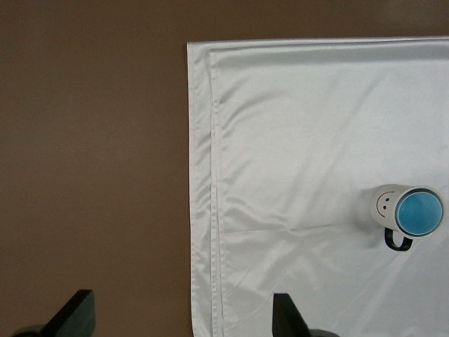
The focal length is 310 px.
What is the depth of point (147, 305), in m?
0.633
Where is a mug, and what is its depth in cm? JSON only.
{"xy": [407, 210], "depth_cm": 52.4}
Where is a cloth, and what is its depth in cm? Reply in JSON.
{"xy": [303, 125], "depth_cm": 59.3}
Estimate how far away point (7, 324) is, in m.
0.635
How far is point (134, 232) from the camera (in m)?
0.617
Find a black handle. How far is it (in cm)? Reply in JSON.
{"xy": [388, 232], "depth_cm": 59.2}
